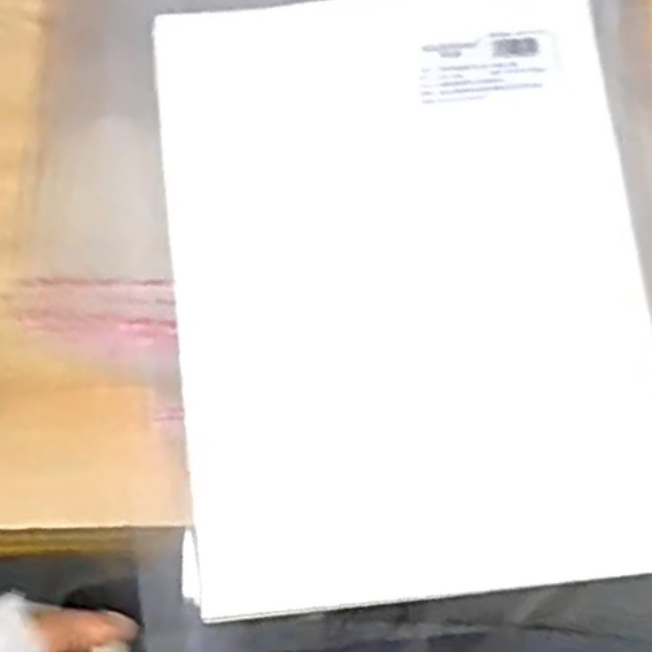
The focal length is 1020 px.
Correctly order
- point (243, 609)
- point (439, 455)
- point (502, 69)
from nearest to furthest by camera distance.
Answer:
point (243, 609), point (439, 455), point (502, 69)

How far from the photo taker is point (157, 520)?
1.265 ft

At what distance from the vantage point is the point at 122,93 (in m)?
0.460

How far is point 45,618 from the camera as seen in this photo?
35.2 centimetres

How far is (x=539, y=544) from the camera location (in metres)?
0.387

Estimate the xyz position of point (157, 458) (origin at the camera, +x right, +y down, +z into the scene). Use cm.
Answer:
(-6.6, 5.2, 39.5)

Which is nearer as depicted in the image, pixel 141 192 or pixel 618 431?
pixel 618 431

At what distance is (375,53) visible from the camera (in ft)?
1.494

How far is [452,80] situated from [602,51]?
0.067 m

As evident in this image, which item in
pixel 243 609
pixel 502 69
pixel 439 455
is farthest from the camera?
pixel 502 69

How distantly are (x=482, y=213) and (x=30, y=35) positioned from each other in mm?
216

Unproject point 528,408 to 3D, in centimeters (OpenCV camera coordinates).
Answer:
(8.2, 3.4, 41.2)

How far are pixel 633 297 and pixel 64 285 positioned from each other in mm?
232

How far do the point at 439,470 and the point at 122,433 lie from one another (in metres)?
0.127

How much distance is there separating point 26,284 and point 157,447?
9.1 centimetres

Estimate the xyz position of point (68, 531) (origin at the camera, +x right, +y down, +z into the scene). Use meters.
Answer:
(-0.102, 0.081, 0.394)

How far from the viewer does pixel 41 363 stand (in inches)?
16.36

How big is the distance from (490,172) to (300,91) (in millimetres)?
87

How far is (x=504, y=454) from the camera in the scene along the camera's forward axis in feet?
1.332

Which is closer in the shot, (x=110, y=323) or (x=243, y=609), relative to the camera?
(x=243, y=609)

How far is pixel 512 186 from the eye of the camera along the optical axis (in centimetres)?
43.7

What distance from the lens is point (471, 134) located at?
443 millimetres

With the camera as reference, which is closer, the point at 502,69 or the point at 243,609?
the point at 243,609
